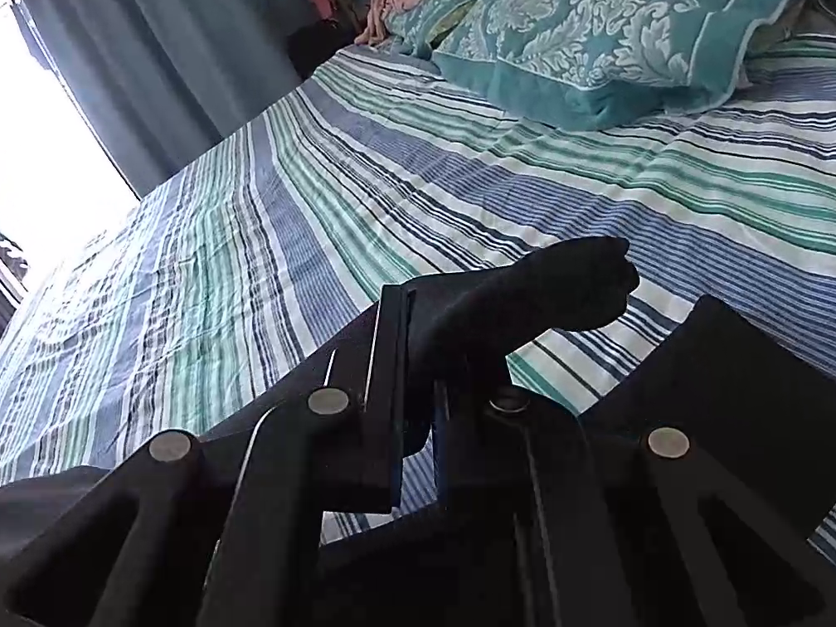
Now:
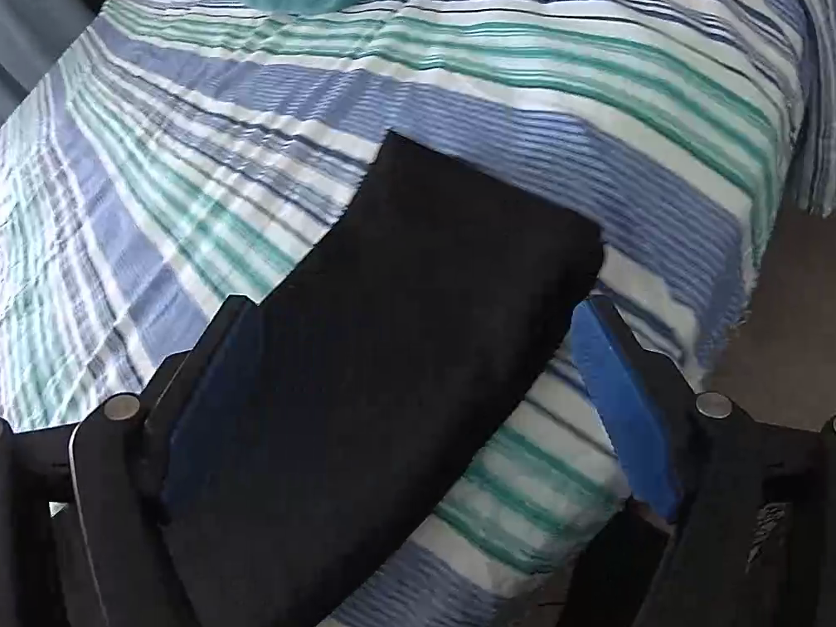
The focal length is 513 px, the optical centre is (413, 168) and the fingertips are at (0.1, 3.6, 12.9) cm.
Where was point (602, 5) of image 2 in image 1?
out of view
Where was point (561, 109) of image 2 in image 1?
out of view
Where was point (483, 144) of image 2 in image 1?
[770, 304]
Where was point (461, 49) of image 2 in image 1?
[742, 197]
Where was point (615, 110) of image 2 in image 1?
out of view
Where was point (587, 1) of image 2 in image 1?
out of view
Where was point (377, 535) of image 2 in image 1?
out of view
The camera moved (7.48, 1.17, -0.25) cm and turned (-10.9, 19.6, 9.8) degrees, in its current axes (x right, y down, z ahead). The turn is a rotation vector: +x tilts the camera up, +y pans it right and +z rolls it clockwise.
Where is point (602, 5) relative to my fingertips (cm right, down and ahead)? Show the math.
In image 1: out of view, so can't triangulate
Depth by eye ~ 29.4 cm
Right of the camera ~ 11.9 cm
Down from the camera ~ -10.2 cm
From the fingertips = (right, down, depth) - fingertips = (11.9, -10.2, 29.4) - (0.1, 3.6, 12.9) = (11.8, -13.8, 16.5) cm
Would the fingertips close on that exact spot? no
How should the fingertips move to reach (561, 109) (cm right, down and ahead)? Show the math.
In image 1: out of view, so can't triangulate
Depth by eye ~ 26.3 cm
Right of the camera ~ 7.8 cm
Down from the camera ~ -3.1 cm
From the fingertips = (right, down, depth) - fingertips = (7.8, -3.1, 26.3) - (0.1, 3.6, 12.9) = (7.7, -6.7, 13.4) cm
Would the fingertips close on that exact spot? no
